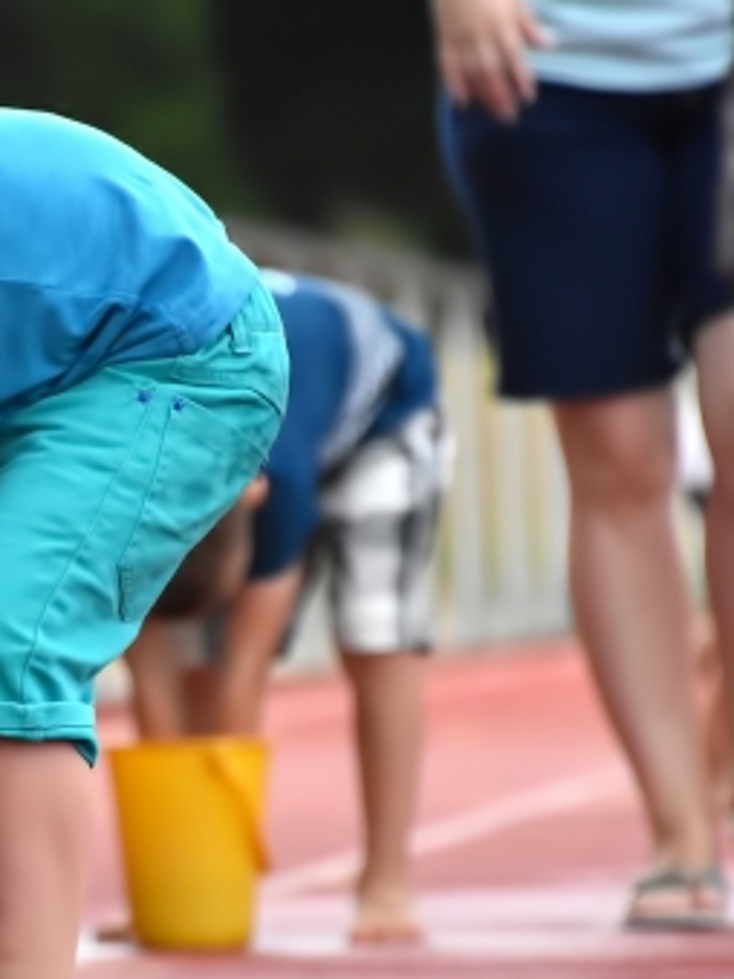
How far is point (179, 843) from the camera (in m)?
11.461
